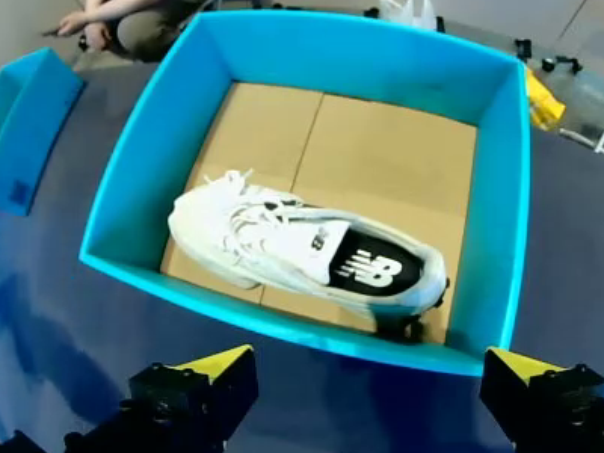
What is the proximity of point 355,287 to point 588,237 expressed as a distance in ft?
1.112

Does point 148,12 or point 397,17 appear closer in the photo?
point 148,12

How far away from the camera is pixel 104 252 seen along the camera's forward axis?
279mm

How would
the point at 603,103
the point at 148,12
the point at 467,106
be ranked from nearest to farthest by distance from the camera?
1. the point at 467,106
2. the point at 148,12
3. the point at 603,103

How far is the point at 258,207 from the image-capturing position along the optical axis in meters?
0.286

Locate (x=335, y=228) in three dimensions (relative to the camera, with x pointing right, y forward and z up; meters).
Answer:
(0.026, 0.247, -0.002)

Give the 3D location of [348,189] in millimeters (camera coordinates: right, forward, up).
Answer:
(53, 368, 43)

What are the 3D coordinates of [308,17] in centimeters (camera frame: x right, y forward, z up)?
(-0.4, 28.1, 21.7)

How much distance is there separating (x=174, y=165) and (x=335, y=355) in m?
0.293

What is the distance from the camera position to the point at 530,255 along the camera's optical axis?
31.6 centimetres

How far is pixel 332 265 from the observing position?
0.992 ft

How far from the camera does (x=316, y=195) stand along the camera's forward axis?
1.223ft

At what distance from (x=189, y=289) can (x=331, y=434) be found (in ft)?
0.723

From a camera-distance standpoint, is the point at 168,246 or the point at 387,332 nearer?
the point at 387,332

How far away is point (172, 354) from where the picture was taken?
0.357m

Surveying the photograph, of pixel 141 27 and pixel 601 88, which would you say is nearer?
pixel 141 27

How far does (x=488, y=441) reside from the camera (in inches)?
10.48

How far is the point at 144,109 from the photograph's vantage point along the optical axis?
0.946ft

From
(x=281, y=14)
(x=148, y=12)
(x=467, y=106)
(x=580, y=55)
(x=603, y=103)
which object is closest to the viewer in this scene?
(x=281, y=14)

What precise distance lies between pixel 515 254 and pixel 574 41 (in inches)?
69.07

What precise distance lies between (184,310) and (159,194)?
0.142 metres

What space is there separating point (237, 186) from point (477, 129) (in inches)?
12.04

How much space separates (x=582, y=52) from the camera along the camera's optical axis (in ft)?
3.320
